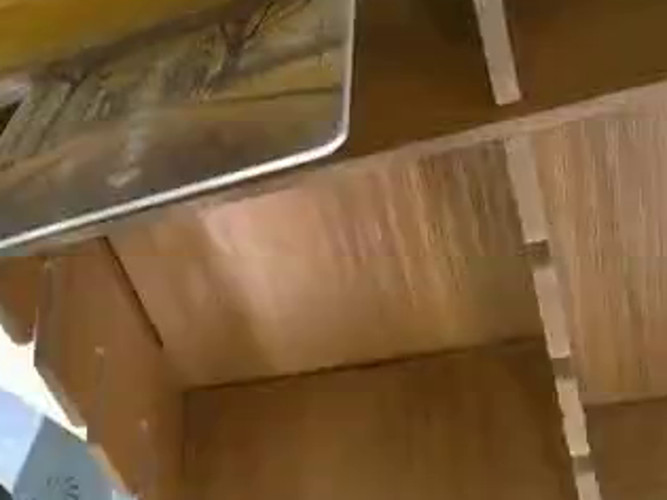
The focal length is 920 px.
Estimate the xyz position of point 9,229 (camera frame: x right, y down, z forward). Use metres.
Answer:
(-0.040, -0.003, 0.110)

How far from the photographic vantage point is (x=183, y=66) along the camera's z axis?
134 millimetres

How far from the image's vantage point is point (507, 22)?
16.1 cm

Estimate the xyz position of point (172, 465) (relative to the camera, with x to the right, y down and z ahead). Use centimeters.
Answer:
(-4.2, 5.7, 23.8)

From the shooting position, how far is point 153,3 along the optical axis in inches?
5.74

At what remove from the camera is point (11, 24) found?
0.154 m

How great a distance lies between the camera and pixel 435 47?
0.540 ft

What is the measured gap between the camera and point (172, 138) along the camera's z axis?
116 mm

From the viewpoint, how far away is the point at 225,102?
0.119 m

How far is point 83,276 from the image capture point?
21.1 centimetres

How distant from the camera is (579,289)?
0.760 ft
